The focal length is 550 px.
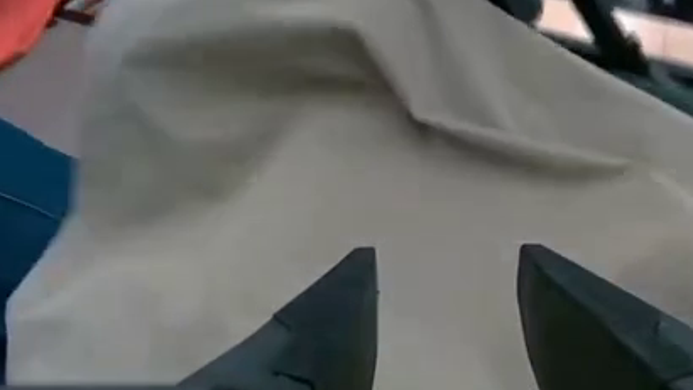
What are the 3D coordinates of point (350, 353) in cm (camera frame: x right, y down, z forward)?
(0.1, 2.3, 8.0)

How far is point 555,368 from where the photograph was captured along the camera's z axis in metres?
0.085

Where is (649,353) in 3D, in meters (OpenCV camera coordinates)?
(0.036, 0.019, 0.062)

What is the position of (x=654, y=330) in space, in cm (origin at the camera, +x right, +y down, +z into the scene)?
(4.0, 1.8, 6.8)

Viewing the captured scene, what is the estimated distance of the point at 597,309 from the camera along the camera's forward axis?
74mm

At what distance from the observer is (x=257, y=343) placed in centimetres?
6.8

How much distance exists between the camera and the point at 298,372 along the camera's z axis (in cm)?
6.2

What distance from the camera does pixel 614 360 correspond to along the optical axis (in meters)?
0.067

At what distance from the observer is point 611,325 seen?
70 mm

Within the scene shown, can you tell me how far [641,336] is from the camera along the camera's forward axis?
6.7 cm

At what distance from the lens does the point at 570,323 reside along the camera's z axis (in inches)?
3.10

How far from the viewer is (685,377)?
0.187ft
